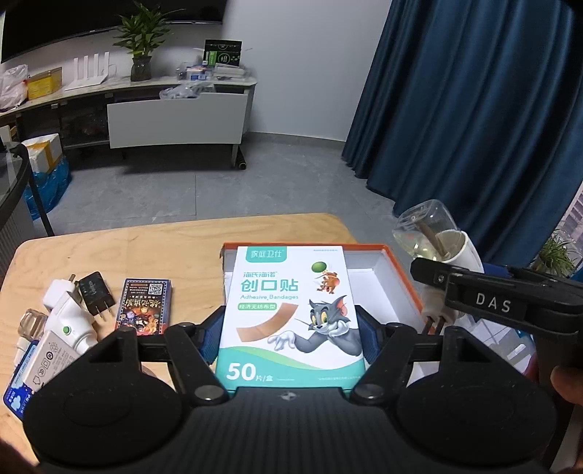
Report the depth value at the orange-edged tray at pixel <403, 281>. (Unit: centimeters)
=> The orange-edged tray at pixel <403, 281> sits 33.7 centimeters from the camera.
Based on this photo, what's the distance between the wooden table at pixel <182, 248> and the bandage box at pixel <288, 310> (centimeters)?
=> The distance from the wooden table at pixel <182, 248> to the bandage box at pixel <288, 310> is 27.1 centimeters.
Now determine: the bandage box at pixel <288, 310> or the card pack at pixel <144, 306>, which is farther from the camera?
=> Comparing the card pack at pixel <144, 306> and the bandage box at pixel <288, 310>, the more distant object is the card pack.
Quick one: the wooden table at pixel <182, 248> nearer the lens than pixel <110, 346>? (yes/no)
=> no
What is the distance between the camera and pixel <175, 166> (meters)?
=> From the lens, pixel <175, 166> is about 1.245 meters away.
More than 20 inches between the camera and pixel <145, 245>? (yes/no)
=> no
